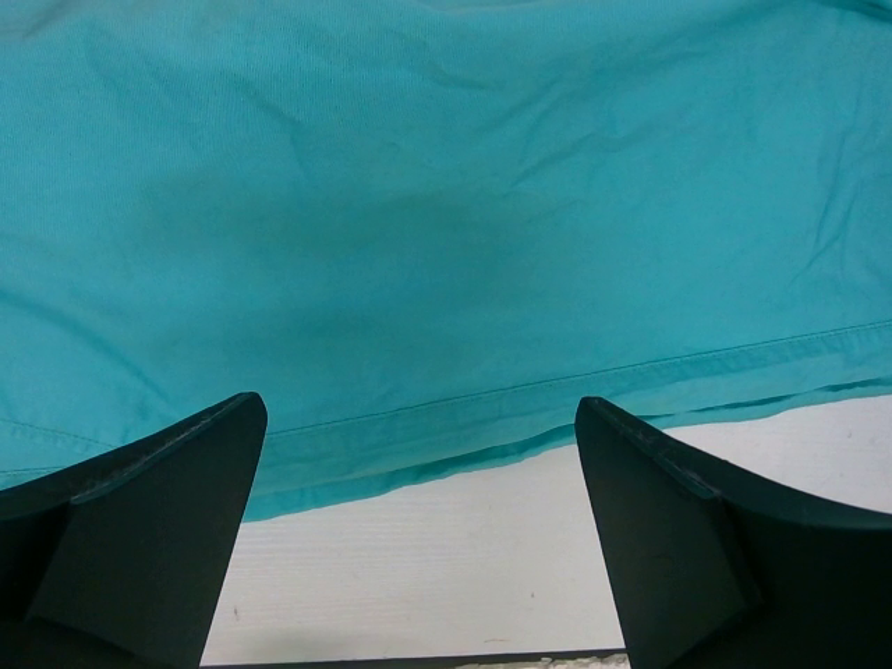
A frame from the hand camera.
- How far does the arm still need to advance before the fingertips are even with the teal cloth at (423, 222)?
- approximately 11.4 centimetres
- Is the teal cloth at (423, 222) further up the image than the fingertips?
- yes
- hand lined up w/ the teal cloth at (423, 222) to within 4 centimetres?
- yes
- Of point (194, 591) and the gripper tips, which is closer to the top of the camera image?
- the gripper tips
